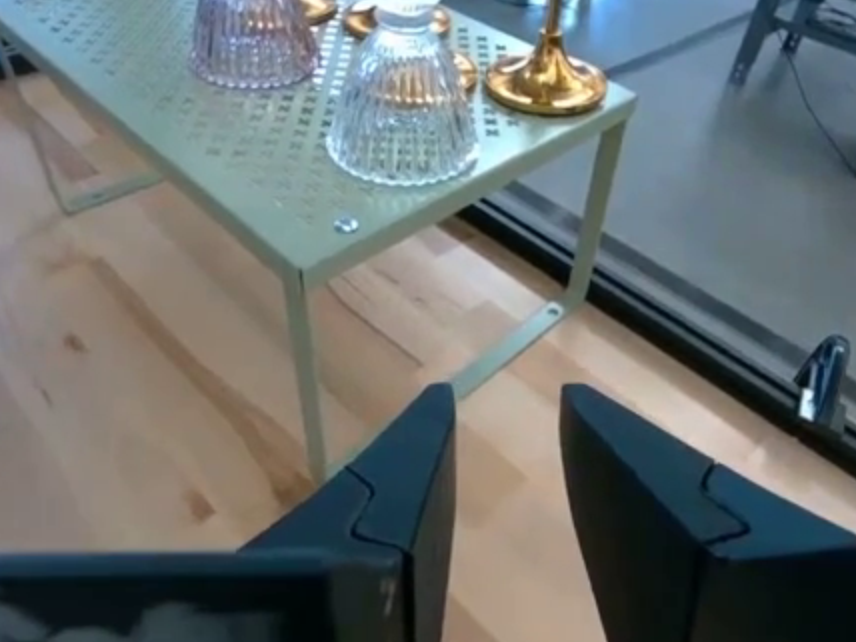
how far to strafe and how far to raise or lower to aim at the gold holder at (545, 83)
Reply in plain English. -> 3.3 cm right and 4.7 cm up to line up with the gold holder at (545, 83).
Camera-to-gold holder at (545, 83) range? Tell me briefly. -> Estimated at 33.2 cm.
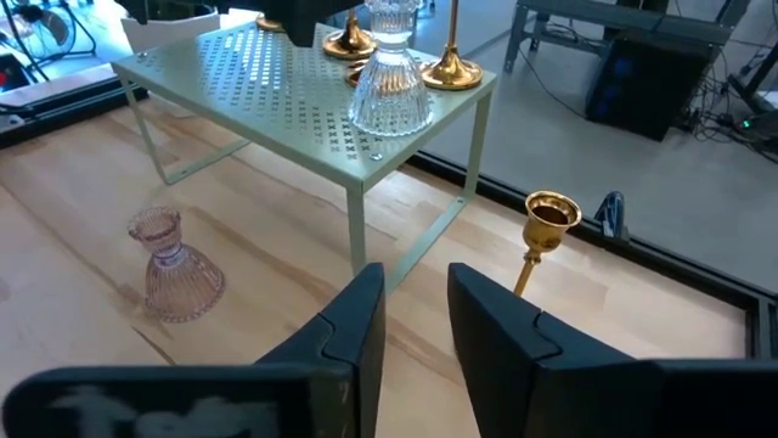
how far to strafe and how far to raise or lower to aim at the short gold candle stick holder at (349, 43)
Reply in plain English. -> 5.2 cm left and 8.1 cm up to line up with the short gold candle stick holder at (349, 43).
Camera-to-short gold candle stick holder at (349, 43) range? Tell me briefly. -> Estimated at 42.3 cm.
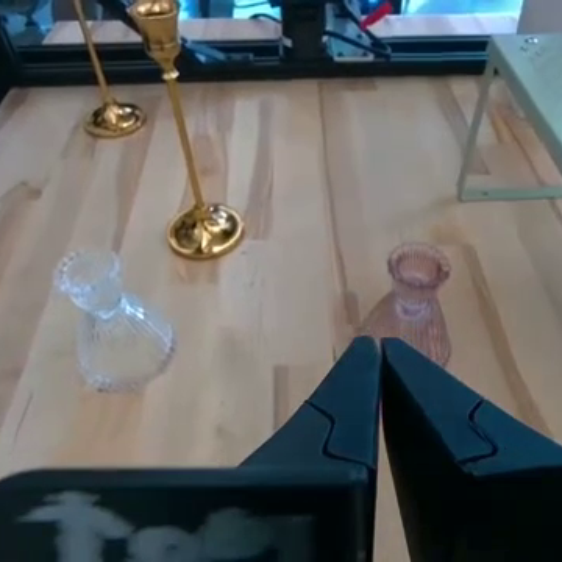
Camera-to-gold holder at (205, 231) range? Tell me briefly. -> Estimated at 43.7 cm.
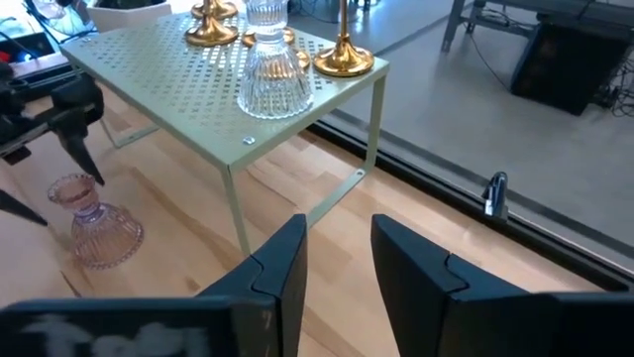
Camera-to-gold holder at (344, 60) range? Tell me briefly. -> Estimated at 33.2 cm.
